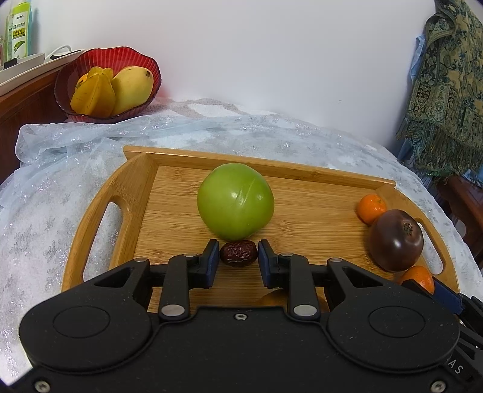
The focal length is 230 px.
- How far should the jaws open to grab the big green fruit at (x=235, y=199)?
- About 5.6 cm.
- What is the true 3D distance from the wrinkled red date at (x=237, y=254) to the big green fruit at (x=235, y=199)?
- About 4.1 cm.
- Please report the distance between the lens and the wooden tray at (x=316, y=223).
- About 22.4 cm.
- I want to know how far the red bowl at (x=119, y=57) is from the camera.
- About 38.3 cm.
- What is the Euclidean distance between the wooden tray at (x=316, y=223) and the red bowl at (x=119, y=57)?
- About 50.1 cm.
